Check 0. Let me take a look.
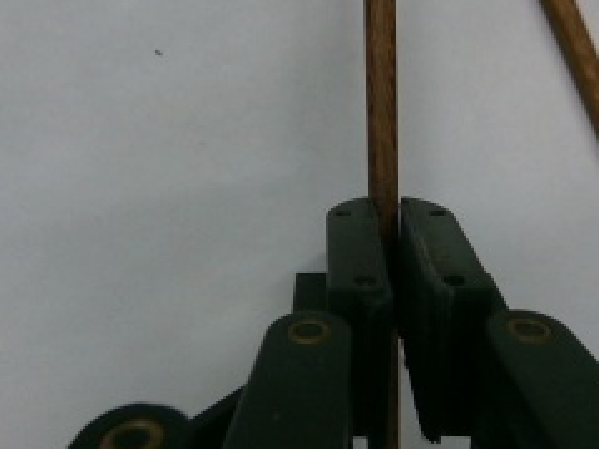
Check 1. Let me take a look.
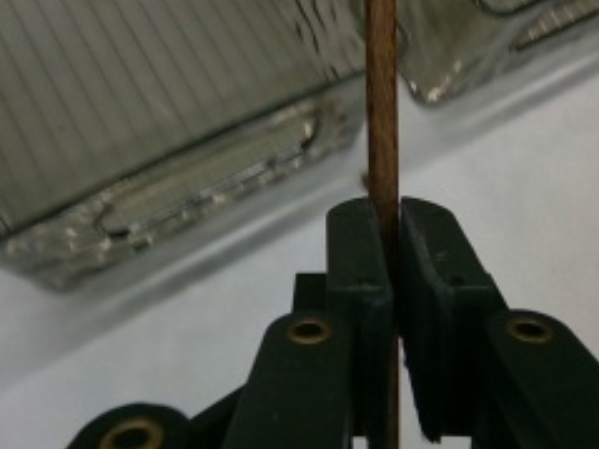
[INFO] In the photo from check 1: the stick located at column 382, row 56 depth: 0.091 m.
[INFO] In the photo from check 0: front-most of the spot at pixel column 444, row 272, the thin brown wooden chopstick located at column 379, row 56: The spot at pixel column 444, row 272.
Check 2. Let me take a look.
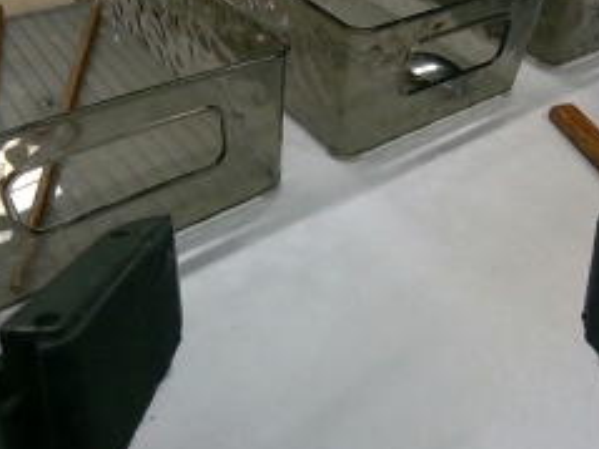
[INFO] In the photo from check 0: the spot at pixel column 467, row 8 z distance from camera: 0.127 m.
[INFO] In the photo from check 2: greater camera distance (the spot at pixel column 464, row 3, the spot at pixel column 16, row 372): The spot at pixel column 464, row 3.
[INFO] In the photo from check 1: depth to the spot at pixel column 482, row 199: 0.252 m.
